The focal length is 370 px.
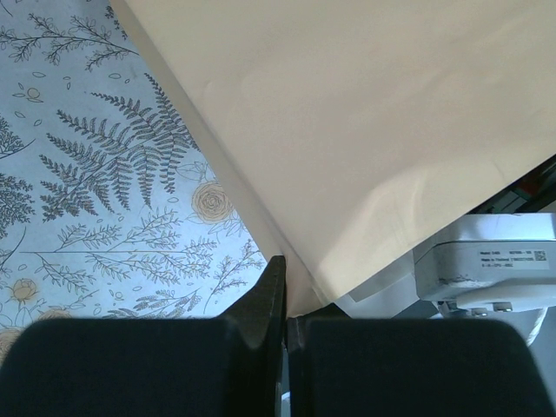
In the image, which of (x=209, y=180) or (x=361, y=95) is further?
(x=209, y=180)

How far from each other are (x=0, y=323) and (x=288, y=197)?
12.98 inches

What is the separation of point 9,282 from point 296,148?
0.310m

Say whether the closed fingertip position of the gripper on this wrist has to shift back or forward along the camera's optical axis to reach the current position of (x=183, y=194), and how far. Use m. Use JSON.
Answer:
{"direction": "forward", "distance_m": 0.190}

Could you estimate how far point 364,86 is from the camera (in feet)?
0.415

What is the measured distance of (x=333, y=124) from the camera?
12.5 cm

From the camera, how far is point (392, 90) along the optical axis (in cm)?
12.5

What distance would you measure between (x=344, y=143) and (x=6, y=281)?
0.324 metres

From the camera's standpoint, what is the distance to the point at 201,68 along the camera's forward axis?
137 millimetres

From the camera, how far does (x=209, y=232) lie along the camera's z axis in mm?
356

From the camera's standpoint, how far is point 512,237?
0.370 feet

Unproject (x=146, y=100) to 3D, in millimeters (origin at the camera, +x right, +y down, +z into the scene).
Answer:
(-107, -88, 310)

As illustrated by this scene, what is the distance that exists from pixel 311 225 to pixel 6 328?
1.100 ft

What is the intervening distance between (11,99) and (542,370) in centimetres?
76.2

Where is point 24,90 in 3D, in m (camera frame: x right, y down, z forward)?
(-0.188, -0.088, 0.285)

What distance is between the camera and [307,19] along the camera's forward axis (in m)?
0.135

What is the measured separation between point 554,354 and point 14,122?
759 millimetres

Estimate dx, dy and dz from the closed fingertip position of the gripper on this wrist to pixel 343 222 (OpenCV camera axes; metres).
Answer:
(0.016, -0.016, -0.032)

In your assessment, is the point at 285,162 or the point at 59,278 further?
the point at 59,278

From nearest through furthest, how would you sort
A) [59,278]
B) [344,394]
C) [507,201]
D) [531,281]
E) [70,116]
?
[344,394], [531,281], [507,201], [70,116], [59,278]

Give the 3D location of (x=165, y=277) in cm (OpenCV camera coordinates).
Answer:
(-10.5, 6.5, 35.5)

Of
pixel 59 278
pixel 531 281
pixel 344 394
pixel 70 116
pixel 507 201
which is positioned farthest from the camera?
pixel 59 278

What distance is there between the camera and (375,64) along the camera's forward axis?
0.419ft

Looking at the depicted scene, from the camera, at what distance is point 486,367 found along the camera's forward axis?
1.21 inches

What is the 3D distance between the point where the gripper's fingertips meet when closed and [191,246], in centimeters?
22.3

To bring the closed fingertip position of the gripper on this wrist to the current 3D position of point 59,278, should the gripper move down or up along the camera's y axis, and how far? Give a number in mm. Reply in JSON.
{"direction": "down", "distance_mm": 40}

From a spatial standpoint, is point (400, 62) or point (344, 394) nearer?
point (344, 394)
